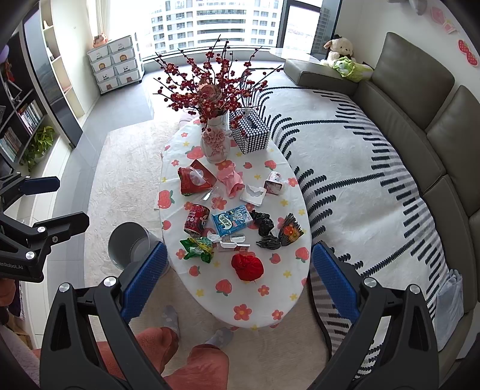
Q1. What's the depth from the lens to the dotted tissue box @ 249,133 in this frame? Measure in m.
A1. That's 0.691m.

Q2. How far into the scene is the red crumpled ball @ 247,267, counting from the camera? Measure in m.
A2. It's about 0.491m away.

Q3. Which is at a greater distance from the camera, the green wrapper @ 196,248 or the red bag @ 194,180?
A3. The red bag, by depth.

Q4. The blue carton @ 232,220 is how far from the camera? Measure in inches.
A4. 22.9in, roughly.

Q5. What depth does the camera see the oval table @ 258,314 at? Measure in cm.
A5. Depth: 47.0cm.

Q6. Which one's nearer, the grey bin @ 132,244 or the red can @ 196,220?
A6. The red can sits closer.

